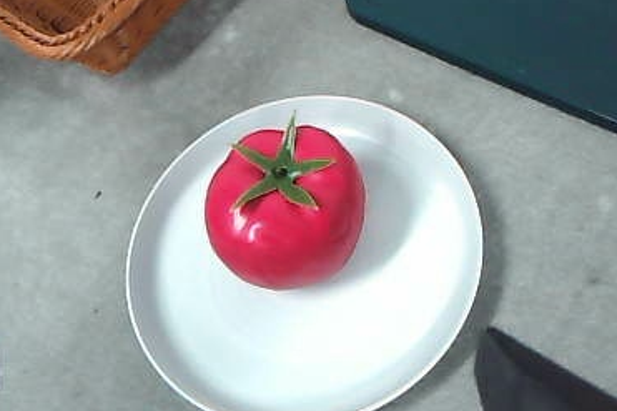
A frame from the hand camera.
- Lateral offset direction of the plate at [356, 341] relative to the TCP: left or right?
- right
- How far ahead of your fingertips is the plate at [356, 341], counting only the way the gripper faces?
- 20.5 cm
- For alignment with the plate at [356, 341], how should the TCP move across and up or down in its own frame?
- 5.8 cm to the right, 13.5 cm down
